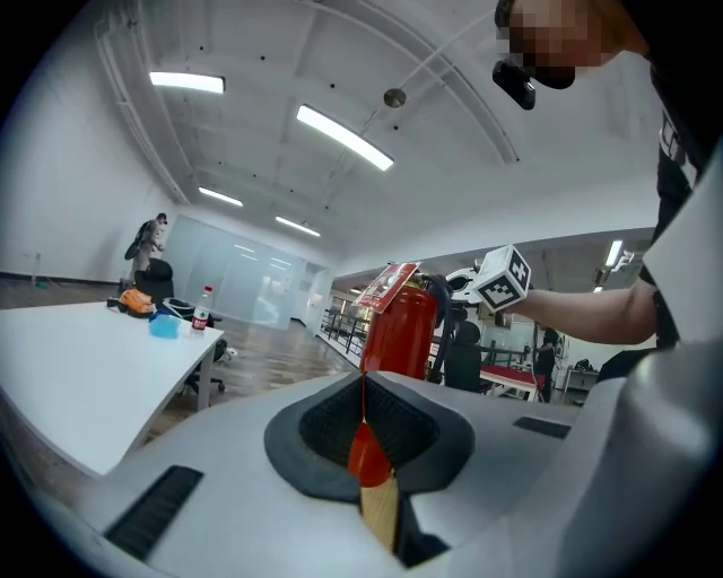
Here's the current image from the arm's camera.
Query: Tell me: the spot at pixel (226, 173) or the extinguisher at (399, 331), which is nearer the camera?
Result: The extinguisher at (399, 331)
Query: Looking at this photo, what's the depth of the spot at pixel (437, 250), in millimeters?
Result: 2495 mm
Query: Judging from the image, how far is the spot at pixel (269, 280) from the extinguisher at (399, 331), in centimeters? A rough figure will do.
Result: 545 cm
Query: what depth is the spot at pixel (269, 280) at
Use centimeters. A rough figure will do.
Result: 488 cm
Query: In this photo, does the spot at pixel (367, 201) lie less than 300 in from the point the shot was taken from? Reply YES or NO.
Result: YES
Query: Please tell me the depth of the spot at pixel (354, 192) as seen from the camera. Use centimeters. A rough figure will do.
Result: 374 cm
